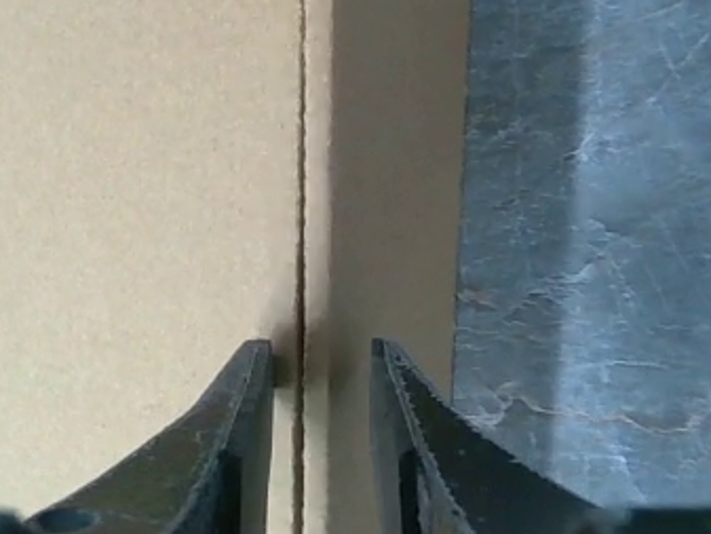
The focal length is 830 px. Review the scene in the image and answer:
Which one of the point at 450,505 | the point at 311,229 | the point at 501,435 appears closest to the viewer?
the point at 450,505

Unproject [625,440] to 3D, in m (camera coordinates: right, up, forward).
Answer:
(0.060, -0.038, 0.185)

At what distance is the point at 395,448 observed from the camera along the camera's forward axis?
4.09 inches

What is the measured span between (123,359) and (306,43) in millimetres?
79

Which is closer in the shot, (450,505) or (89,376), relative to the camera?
(450,505)

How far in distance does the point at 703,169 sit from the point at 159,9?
110mm

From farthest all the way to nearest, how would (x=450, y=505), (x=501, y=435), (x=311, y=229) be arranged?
(x=501, y=435)
(x=311, y=229)
(x=450, y=505)

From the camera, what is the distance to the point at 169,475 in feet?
0.285

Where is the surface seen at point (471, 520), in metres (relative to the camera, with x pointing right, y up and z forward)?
(0.010, -0.022, 0.074)

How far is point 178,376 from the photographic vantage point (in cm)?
16.5

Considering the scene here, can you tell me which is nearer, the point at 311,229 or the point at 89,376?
the point at 311,229

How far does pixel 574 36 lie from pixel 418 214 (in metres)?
0.049

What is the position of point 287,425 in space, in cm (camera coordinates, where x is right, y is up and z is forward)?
(-1.2, -2.9, 15.1)

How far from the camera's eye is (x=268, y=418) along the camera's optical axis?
0.128 meters

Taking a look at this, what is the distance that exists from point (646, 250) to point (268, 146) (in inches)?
3.32

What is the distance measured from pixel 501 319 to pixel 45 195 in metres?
0.106

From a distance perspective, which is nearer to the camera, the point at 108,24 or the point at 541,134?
the point at 108,24

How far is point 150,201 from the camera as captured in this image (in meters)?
0.159

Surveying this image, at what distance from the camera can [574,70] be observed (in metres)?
0.174

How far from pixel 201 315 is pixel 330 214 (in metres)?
0.035

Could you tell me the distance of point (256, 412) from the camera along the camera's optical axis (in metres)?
0.116

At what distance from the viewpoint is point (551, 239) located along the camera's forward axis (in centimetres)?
18.5

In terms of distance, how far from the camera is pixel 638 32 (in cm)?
16.7
